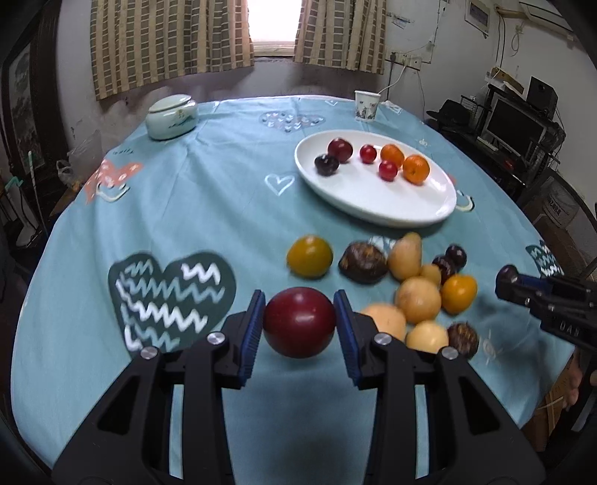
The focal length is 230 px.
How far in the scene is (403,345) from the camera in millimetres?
70

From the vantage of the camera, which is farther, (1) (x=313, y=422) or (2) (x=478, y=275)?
(2) (x=478, y=275)

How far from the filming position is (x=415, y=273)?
0.642ft

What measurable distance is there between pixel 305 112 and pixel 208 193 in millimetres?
403

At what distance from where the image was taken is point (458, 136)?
982mm

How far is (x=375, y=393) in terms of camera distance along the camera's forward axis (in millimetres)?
139

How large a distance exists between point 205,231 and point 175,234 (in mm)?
38

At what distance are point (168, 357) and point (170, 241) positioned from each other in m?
0.192

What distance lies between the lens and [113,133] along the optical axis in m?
0.915

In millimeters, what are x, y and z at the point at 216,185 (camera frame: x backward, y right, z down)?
(-308, -116, -74)

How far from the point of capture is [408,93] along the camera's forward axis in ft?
3.522

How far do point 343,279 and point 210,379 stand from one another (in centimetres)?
17.4

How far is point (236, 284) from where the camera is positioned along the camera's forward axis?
20.4 centimetres

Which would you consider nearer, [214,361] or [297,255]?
[214,361]

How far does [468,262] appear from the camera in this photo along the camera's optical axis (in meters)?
0.235

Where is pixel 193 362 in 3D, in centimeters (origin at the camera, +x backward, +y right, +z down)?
(-6.1, -3.4, 4.1)

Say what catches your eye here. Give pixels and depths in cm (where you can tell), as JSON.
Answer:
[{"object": "monitor", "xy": [517, 124]}, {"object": "teal patterned cloth", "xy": [205, 209], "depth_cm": 27.3}, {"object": "lidded ceramic jar", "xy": [170, 116], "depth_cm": 39.6}, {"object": "paper cup", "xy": [366, 105], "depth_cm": 51.4}, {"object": "white oval plate", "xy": [373, 201], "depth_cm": 29.7}, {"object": "dark red plum", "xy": [298, 322], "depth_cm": 10.2}]
